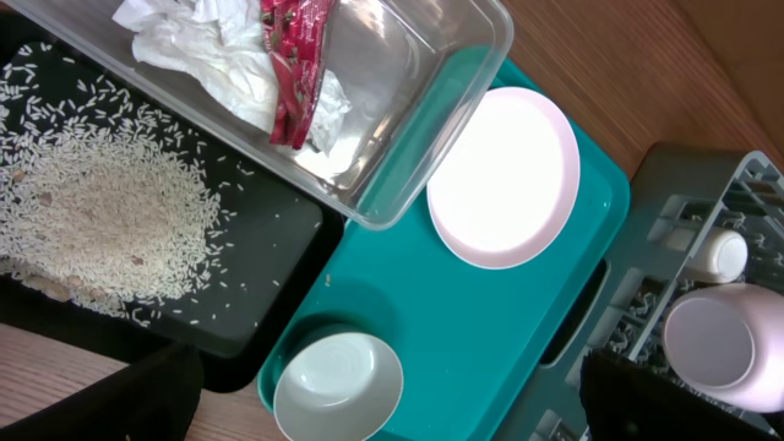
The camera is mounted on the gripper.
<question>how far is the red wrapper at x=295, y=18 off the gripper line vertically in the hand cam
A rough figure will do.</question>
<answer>That's 8 centimetres up, gripper frame.</answer>
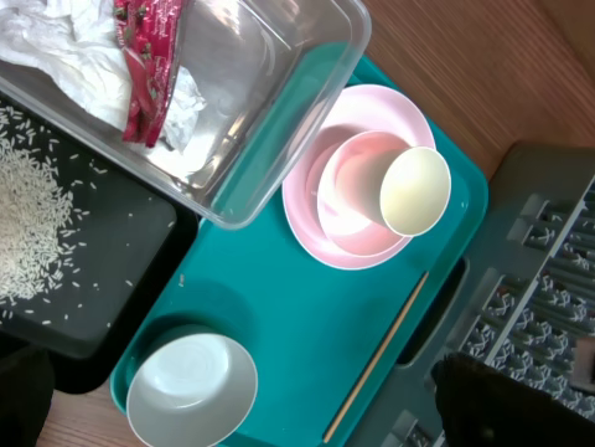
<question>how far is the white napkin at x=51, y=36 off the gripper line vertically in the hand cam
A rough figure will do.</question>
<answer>That's 7 centimetres up, gripper frame.</answer>
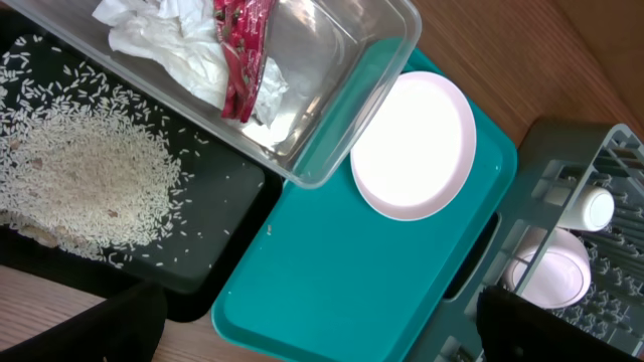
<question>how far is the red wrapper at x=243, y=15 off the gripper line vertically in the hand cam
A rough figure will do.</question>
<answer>That's 8 centimetres up, gripper frame.</answer>
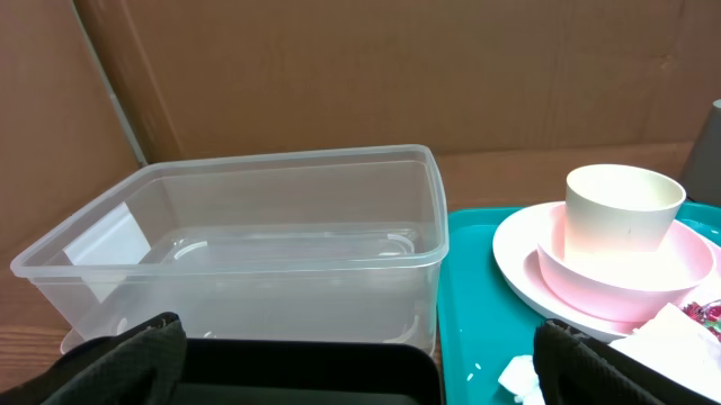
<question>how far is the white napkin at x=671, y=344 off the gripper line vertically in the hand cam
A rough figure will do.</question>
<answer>That's 10 centimetres down, gripper frame.</answer>
